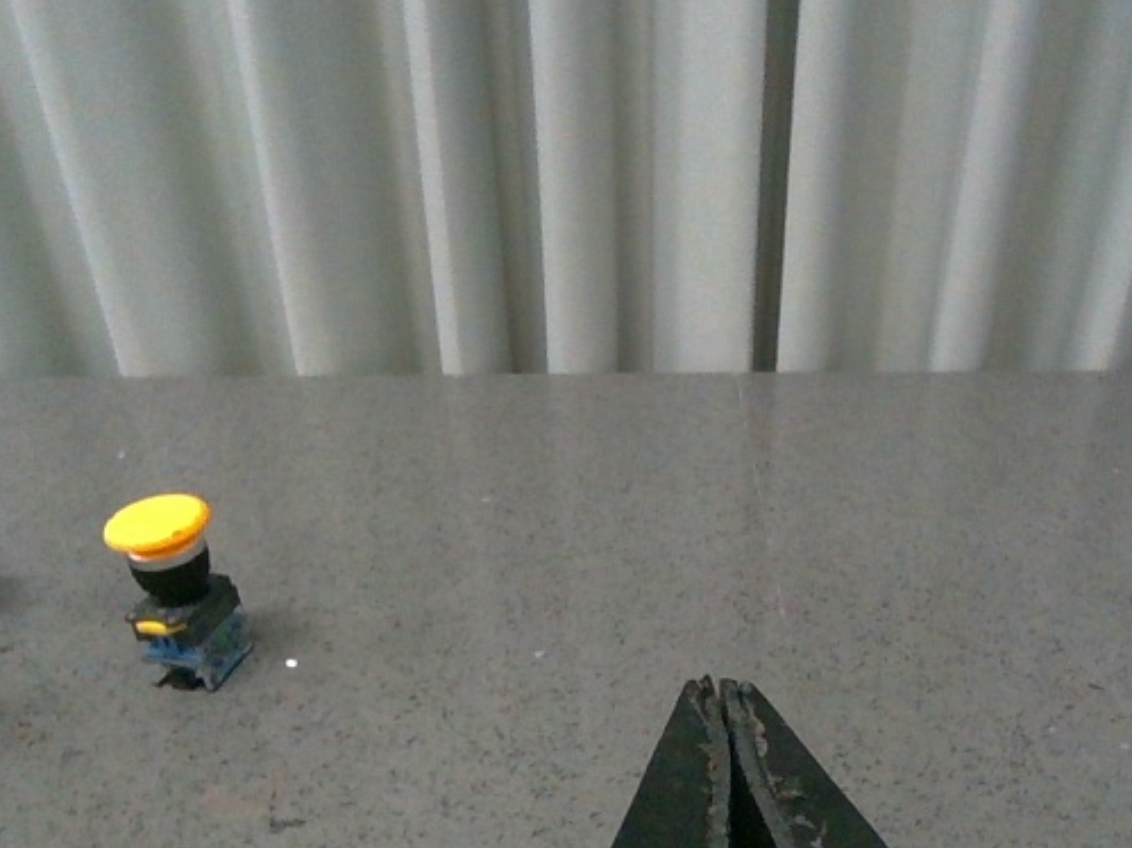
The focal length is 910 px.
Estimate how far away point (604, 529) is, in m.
0.48
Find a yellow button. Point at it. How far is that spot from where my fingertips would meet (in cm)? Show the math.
Where the fingertips would meet: pixel (684, 707), depth ≈ 10.0 cm
Yellow button: pixel (155, 527), depth ≈ 34.2 cm
Forward = object depth - fingertip depth = 34.2 - 10.0 = 24.2 cm
Right of the fingertips ≈ -18.2 cm
Down from the fingertips ≈ -1.4 cm
Straight-line distance = √(forward² + right² + down²) = √(24.2² + (-18.2)² + (-1.4)²) = 30.3 cm
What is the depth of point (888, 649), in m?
0.39
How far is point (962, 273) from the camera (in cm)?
65.0
